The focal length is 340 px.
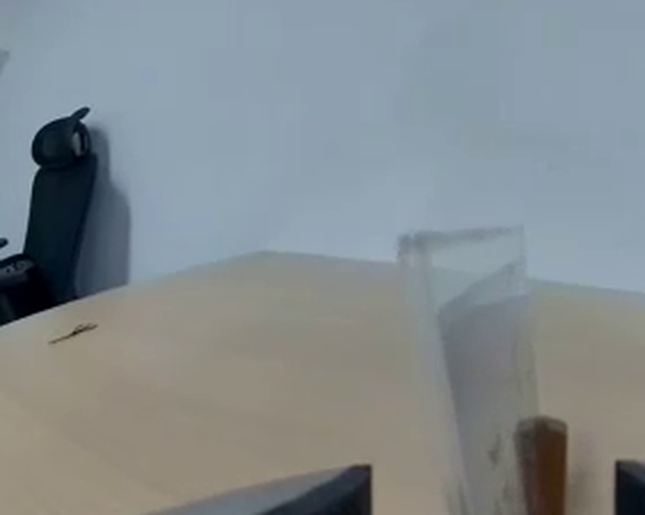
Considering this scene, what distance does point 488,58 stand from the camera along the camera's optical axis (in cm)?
65.6

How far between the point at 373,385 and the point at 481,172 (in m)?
0.592

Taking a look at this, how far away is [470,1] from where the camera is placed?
2.159ft

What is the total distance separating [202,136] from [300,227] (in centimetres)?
39.1

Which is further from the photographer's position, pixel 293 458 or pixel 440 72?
pixel 440 72

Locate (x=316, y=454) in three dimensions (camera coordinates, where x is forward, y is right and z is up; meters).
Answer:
(0.197, -0.011, -0.116)

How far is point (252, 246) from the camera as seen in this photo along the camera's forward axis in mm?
967

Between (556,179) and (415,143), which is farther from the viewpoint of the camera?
(415,143)

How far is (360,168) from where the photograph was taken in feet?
2.664

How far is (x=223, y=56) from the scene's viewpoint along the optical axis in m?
0.945

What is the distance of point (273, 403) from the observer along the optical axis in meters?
0.253

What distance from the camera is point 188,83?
1.002 metres

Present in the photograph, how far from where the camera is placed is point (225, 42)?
0.938m

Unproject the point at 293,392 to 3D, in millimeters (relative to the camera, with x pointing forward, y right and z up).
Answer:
(267, -26, -102)

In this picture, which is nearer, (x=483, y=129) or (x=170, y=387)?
(x=170, y=387)

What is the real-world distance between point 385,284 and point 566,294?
0.363 m

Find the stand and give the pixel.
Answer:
(481,429)

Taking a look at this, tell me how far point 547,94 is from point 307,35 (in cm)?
58.8
